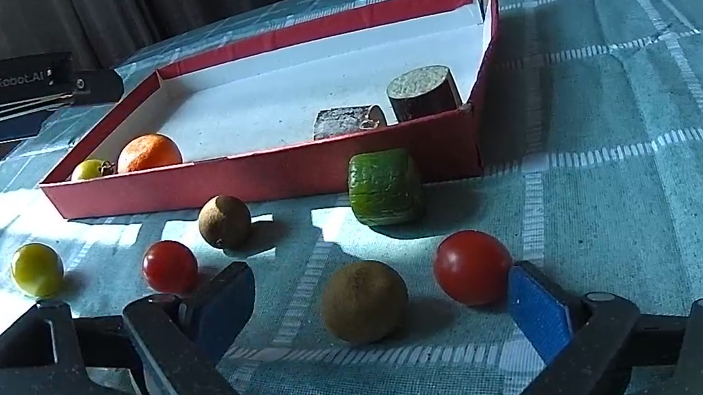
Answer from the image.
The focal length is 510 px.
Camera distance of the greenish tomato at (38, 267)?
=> Maybe 24.2 cm.
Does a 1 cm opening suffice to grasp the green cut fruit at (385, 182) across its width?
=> no
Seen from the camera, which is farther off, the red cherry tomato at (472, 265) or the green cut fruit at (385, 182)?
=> That's the green cut fruit.
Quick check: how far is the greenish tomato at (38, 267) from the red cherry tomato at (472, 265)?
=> Somewhere around 24.8 cm.
